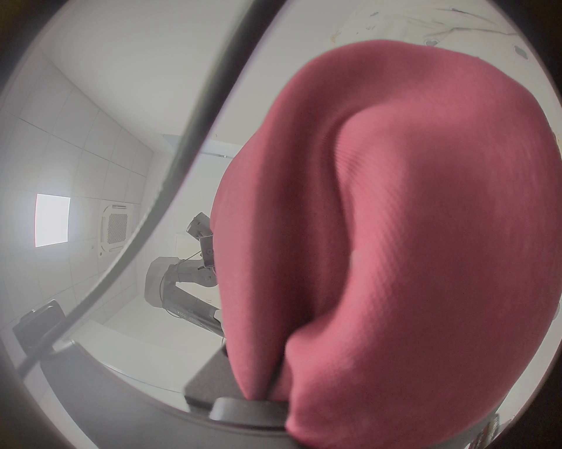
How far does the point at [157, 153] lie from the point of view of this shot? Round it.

246 cm.

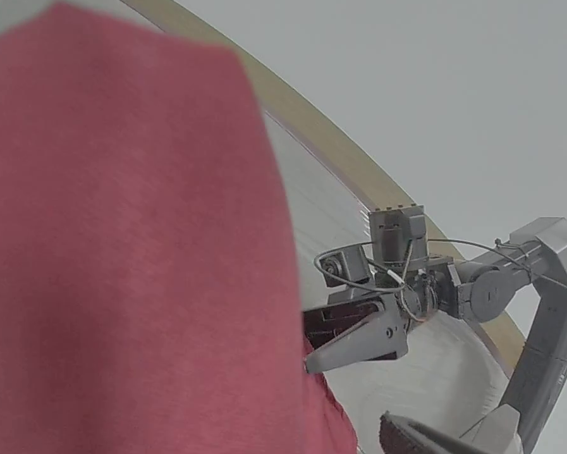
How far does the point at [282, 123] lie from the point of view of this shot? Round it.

50 cm.

